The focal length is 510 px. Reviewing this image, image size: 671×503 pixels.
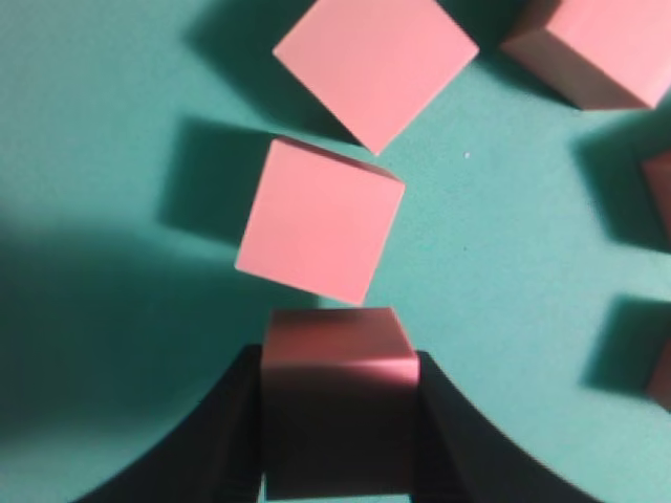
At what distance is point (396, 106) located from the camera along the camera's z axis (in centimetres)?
10.7

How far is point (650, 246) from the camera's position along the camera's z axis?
0.483 ft

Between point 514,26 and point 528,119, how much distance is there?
0.079 feet

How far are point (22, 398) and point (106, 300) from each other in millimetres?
40

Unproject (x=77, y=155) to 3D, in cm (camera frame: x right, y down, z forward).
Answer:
(-6.8, -2.0, 13.6)

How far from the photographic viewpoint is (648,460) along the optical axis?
0.163 m

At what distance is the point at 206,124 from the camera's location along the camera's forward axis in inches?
5.33

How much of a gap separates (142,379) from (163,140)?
2.72 inches

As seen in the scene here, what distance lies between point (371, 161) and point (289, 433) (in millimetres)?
72

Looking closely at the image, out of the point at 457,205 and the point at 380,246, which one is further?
the point at 457,205

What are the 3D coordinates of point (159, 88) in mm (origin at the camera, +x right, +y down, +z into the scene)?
(-46, -37, 133)

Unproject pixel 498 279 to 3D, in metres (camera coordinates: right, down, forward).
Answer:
(0.046, 0.013, 0.148)

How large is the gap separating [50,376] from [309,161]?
10.3 cm

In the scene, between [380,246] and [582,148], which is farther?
[582,148]

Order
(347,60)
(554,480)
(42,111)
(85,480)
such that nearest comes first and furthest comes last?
(554,480) < (347,60) < (42,111) < (85,480)

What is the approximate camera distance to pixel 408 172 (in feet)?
0.460

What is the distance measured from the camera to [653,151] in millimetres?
142

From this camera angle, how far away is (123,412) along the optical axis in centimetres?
15.2

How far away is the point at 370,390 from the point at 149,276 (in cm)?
7.5

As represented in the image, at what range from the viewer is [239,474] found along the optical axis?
9.0cm

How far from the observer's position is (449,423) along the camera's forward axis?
0.085 metres

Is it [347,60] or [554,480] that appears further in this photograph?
[347,60]

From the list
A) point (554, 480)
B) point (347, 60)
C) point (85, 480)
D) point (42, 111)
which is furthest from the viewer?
point (85, 480)
